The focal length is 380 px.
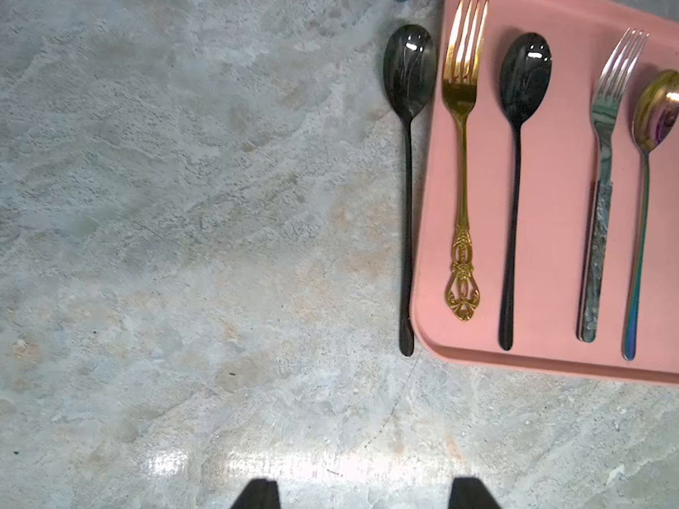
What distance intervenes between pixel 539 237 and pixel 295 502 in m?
0.25

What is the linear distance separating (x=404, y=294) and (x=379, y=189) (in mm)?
73

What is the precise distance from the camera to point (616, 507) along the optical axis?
278 millimetres

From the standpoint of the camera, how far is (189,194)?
0.26 metres

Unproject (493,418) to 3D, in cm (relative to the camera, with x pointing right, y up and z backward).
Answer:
(11.5, -11.5, -27.0)

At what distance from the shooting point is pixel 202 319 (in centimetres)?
25.2

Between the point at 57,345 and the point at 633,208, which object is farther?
the point at 633,208

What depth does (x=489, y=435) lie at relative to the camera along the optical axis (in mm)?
269

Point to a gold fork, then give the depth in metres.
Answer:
[461, 157], 0.277 metres

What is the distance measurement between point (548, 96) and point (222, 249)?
0.877ft

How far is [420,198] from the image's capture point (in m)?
0.28

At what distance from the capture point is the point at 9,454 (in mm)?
234

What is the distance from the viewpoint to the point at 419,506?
0.26m

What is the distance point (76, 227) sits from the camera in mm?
248

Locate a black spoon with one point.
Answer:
(513, 187)

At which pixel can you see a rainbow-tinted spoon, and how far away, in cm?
(644,198), 29.6 cm

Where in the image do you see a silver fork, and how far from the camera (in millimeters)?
(603, 170), 291 millimeters

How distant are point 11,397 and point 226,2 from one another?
0.27 metres

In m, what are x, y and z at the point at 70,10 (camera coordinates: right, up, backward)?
(-0.165, 0.141, -0.257)
